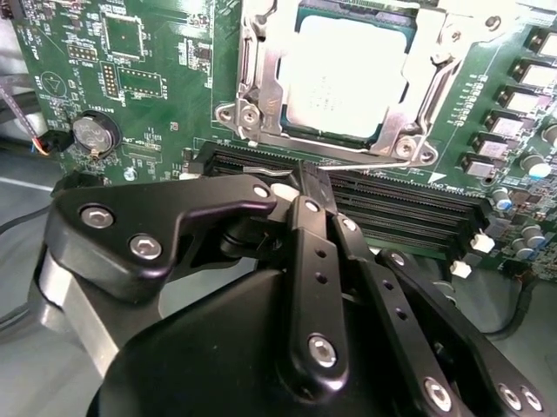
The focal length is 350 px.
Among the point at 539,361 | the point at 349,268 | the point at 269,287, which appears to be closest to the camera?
the point at 269,287

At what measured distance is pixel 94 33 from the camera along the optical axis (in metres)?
0.144

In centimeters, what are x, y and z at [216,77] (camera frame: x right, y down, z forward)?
(-2.7, -5.6, 14.8)

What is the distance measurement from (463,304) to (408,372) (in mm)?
136

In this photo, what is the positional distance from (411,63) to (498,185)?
7.7 cm

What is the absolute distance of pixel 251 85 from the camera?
142 millimetres

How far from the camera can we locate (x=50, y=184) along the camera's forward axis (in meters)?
0.201

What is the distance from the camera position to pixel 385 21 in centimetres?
12.0

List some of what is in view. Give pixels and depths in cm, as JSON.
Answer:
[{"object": "cover", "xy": [262, 83], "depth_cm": 14.0}, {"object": "cpu", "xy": [348, 74], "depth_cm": 13.1}]

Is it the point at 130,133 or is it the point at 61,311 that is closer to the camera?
the point at 61,311

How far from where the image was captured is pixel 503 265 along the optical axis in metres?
0.193

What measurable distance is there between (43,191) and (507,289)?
269mm

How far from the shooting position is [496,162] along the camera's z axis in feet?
0.503

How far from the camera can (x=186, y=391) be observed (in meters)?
0.055

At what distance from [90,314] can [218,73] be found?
0.369 ft

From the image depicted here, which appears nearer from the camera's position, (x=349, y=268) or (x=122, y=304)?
(x=122, y=304)

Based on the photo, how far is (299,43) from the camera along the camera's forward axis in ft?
0.418

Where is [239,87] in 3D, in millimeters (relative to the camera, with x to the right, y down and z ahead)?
(-16, -50, 144)
